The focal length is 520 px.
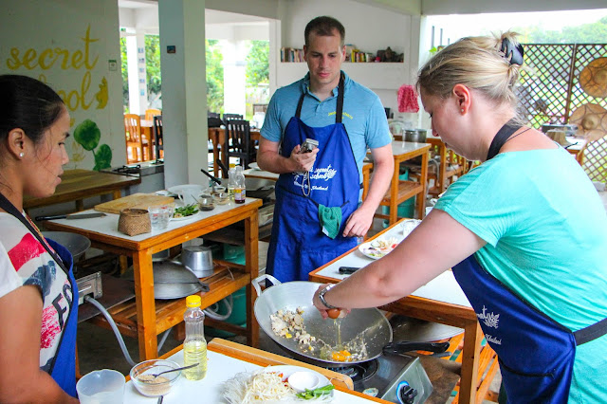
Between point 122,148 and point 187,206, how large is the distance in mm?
3709

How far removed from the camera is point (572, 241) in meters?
1.15

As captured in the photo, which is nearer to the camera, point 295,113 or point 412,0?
point 295,113

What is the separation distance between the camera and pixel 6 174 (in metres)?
1.22

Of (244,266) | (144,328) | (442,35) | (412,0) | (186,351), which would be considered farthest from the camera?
(442,35)

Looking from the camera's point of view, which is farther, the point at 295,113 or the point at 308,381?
the point at 295,113

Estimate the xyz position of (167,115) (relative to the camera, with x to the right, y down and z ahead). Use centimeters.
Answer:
(-124, -79, 477)

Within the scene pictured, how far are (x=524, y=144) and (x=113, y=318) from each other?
2.03m

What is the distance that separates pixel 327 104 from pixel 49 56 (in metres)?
3.91

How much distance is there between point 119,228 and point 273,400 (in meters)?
1.43

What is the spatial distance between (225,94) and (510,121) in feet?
46.9

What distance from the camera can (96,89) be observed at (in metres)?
5.78

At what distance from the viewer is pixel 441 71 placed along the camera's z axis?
4.06 feet

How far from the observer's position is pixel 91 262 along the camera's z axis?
3695mm

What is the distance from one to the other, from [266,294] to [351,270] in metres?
0.48

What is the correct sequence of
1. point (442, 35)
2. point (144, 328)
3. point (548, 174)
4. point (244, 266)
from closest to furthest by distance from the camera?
1. point (548, 174)
2. point (144, 328)
3. point (244, 266)
4. point (442, 35)

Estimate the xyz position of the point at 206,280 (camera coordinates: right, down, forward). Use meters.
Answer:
(-0.55, 0.44, 2.97)

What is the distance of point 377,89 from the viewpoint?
370 inches

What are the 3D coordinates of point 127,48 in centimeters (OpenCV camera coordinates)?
(-392, -341, 1167)

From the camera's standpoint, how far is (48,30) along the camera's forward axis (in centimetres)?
527

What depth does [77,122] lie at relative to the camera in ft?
18.5

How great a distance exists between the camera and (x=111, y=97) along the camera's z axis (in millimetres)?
5941
